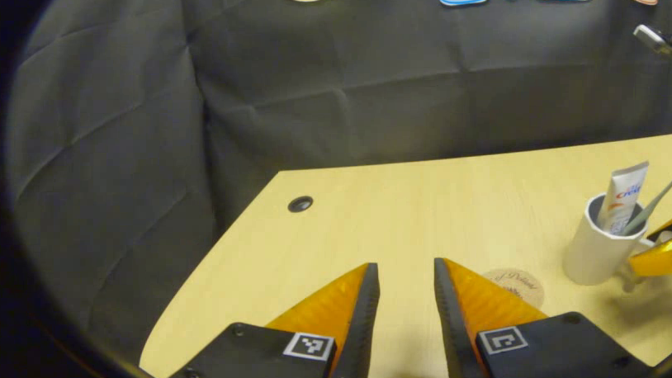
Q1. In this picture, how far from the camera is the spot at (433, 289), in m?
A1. 0.289 m

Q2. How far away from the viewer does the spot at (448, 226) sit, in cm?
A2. 36.8 cm

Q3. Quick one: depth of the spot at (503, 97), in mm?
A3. 498 mm

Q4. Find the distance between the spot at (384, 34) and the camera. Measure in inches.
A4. 21.1 in

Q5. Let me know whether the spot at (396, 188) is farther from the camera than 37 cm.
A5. Yes

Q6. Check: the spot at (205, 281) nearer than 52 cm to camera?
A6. Yes

